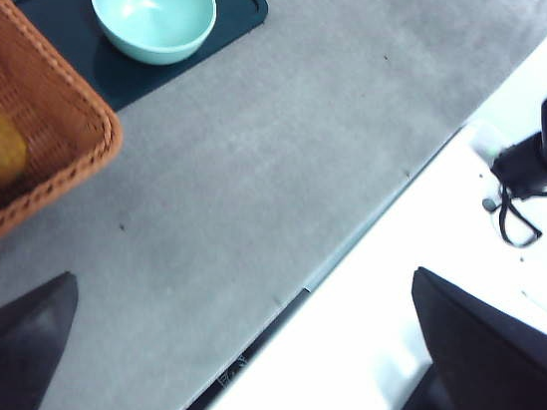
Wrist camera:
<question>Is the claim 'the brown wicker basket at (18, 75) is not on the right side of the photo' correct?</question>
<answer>Yes</answer>
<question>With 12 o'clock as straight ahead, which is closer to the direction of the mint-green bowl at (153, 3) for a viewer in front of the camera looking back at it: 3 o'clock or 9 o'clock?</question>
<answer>3 o'clock</answer>
